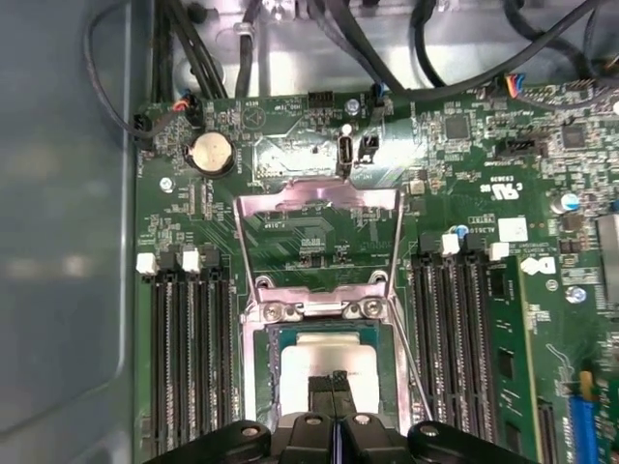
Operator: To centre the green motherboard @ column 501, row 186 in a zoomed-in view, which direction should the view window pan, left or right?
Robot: right
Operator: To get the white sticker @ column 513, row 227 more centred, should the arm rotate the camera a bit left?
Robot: no
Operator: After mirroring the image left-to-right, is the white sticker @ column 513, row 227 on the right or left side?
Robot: left
